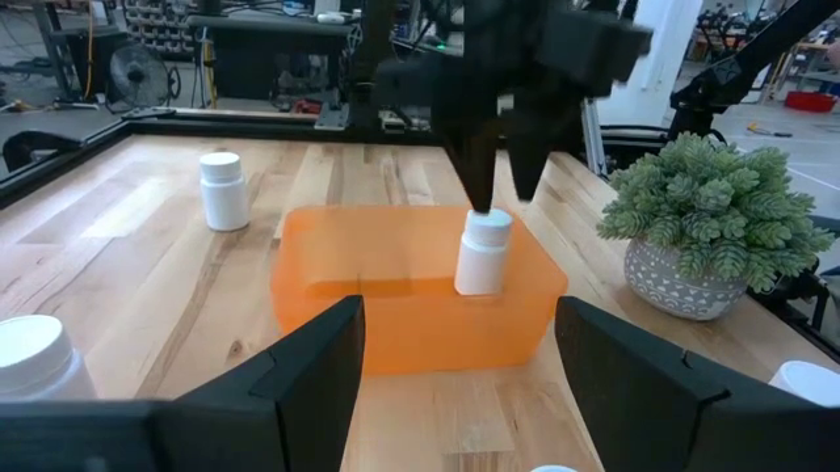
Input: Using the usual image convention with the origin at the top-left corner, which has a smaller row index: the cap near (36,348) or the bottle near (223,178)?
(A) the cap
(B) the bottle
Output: B
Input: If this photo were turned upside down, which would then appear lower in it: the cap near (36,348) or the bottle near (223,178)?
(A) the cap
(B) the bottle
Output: B
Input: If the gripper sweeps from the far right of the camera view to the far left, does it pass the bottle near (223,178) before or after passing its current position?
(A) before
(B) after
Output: B
